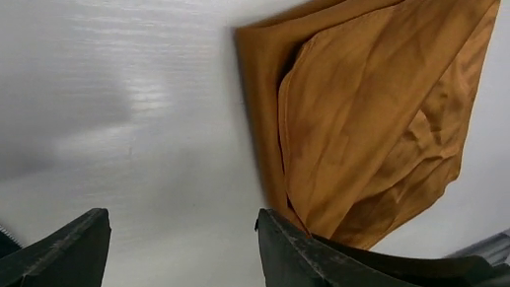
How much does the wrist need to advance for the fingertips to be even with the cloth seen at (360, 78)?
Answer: 11.5 cm
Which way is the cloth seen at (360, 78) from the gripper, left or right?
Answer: right
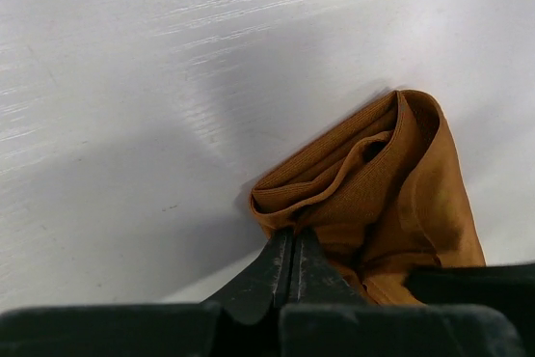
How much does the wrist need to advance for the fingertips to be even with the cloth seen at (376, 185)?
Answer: 1.2 cm
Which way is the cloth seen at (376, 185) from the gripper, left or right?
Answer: right
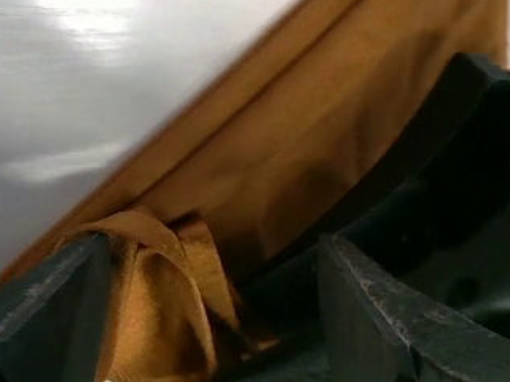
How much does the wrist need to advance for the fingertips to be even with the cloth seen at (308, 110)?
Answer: 4.5 cm
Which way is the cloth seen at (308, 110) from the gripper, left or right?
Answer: right
